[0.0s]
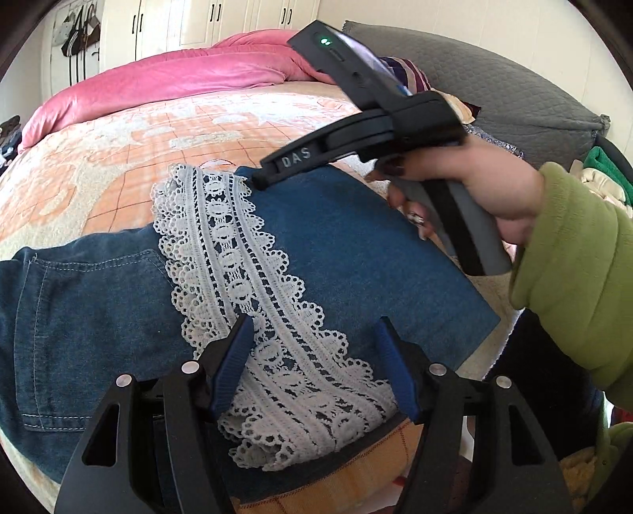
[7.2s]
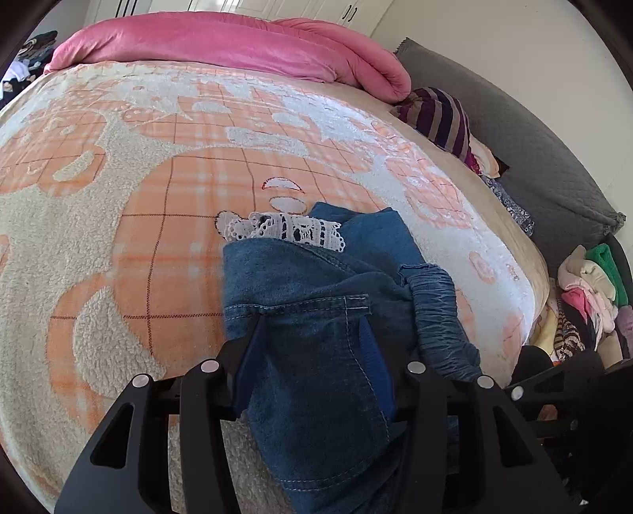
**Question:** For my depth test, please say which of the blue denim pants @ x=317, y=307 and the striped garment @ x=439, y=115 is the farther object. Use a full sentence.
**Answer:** Of the blue denim pants @ x=317, y=307 and the striped garment @ x=439, y=115, the one with the larger depth is the striped garment.

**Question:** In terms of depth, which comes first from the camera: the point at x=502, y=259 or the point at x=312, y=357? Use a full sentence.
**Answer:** Of the point at x=312, y=357 and the point at x=502, y=259, the one nearer the lens is the point at x=312, y=357.

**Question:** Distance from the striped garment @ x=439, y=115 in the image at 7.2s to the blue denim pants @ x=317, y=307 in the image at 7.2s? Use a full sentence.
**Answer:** The direct distance between the blue denim pants @ x=317, y=307 in the image at 7.2s and the striped garment @ x=439, y=115 in the image at 7.2s works out to 45.8 inches.

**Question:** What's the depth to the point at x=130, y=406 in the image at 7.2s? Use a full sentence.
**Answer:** The point at x=130, y=406 in the image at 7.2s has a depth from the camera of 1.9 inches.

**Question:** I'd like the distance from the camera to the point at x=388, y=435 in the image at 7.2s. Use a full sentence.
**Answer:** From where the picture was taken, the point at x=388, y=435 in the image at 7.2s is about 3.4 inches away.

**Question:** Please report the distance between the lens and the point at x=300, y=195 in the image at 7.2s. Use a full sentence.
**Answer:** In camera coordinates, the point at x=300, y=195 in the image at 7.2s has a depth of 9.2 inches.

